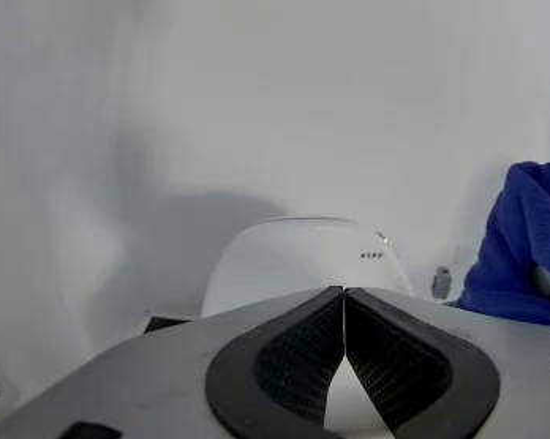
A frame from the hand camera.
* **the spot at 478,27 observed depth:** 477 millimeters
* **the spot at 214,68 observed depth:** 598 millimeters
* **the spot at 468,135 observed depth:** 645 millimeters
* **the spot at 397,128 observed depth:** 649 millimeters
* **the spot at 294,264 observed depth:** 474 millimeters
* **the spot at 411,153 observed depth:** 680 millimeters
